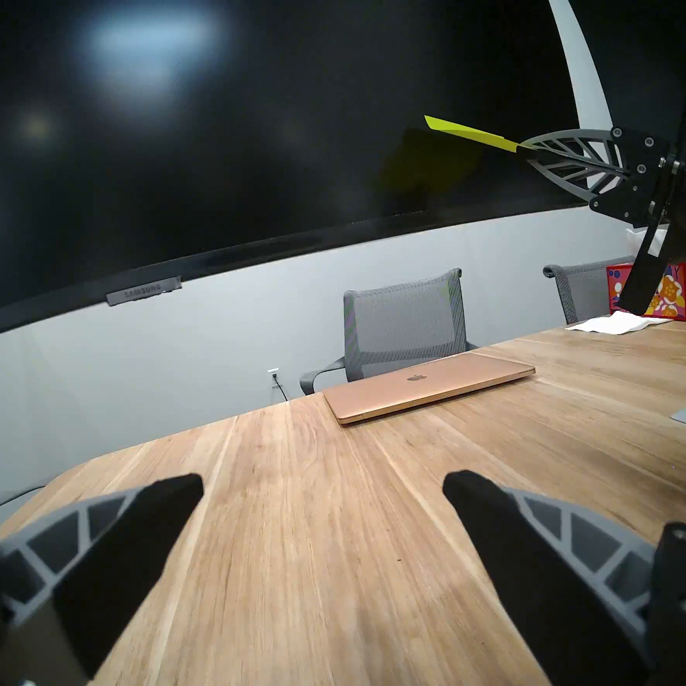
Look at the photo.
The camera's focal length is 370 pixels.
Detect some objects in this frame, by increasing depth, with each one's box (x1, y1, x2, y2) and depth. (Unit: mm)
1. rose gold laptop: [323, 352, 535, 424]; 594 mm
2. white tissue: [566, 311, 672, 335]; 743 mm
3. gray mesh chair: [543, 258, 620, 324]; 955 mm
4. gray mesh chair: [300, 269, 476, 395]; 1386 mm

